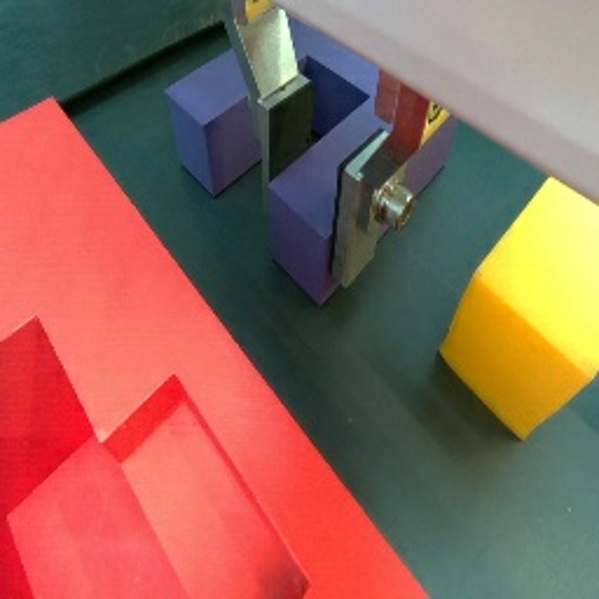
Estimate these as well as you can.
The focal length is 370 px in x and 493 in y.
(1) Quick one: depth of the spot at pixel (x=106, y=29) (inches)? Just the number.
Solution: 8
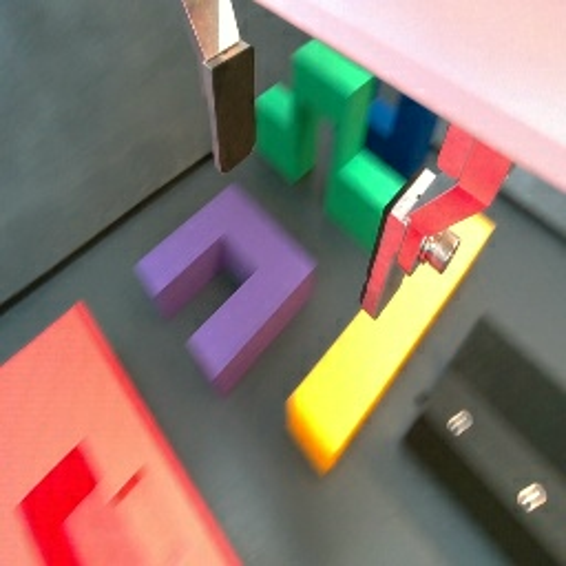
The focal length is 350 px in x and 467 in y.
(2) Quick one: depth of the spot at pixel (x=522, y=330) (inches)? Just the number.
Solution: 11
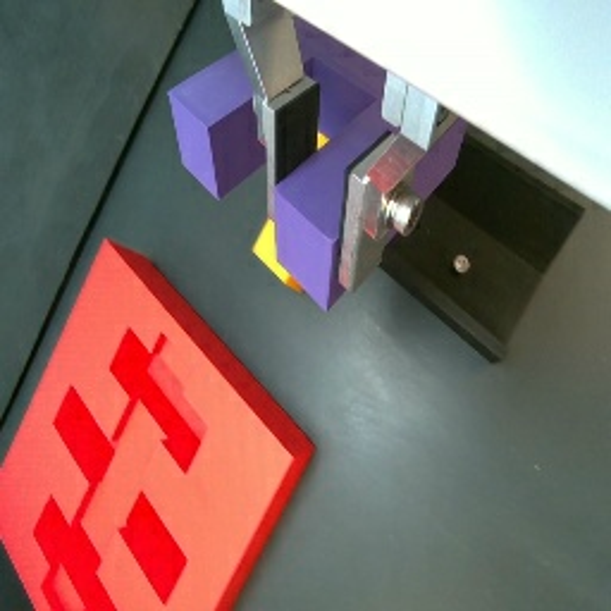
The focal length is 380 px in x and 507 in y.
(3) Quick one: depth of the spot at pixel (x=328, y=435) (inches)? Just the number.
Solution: 12
